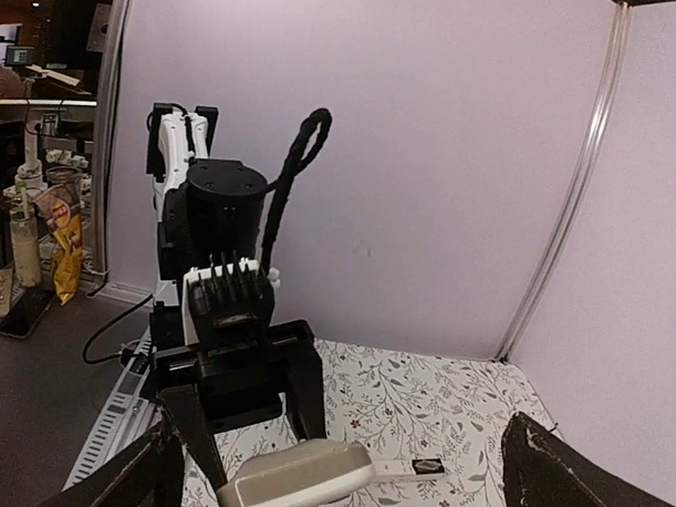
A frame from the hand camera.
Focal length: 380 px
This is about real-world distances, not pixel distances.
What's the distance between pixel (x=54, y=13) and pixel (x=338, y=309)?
92.7cm

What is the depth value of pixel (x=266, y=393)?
22.6cm

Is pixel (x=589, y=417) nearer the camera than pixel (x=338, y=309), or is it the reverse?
Pixel (x=589, y=417)

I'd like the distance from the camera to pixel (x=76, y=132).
71.0cm

